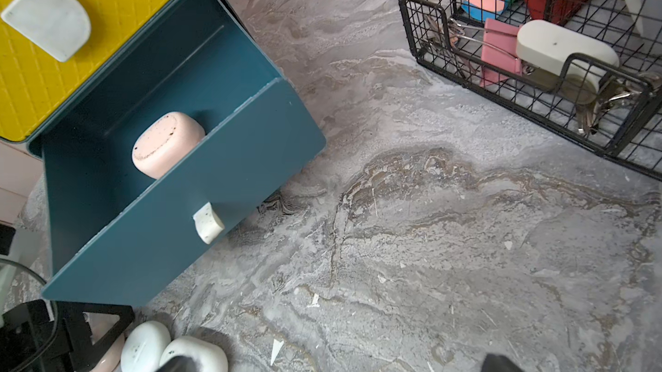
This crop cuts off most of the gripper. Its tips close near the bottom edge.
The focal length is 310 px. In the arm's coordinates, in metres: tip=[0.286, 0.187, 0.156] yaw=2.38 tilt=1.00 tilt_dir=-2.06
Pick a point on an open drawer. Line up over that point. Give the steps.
Open drawer: pixel (145, 229)
Where the gripper would land: (425, 370)
Error right in the image ≈ -0.136 m
Error up in the image ≈ 0.070 m
Image right, in the arm's axes = (cos(yaw), sin(yaw)) = (cos(2.38), sin(2.38)) = (-0.724, 0.690)
Image up, in the arm's axes = (-sin(yaw), cos(yaw)) = (-0.690, -0.724)
Move = error right × image right + error up × image up = -0.136 × (-0.724, 0.690) + 0.070 × (-0.690, -0.724) = (0.050, -0.145) m
Goal = tip + move = (0.286, 0.187) + (0.050, -0.145) = (0.336, 0.042) m
Distance to move = √(0.050² + (-0.145)²) = 0.153 m
Lined up already (within 0.02 m)? 0.153 ≥ 0.02, so no
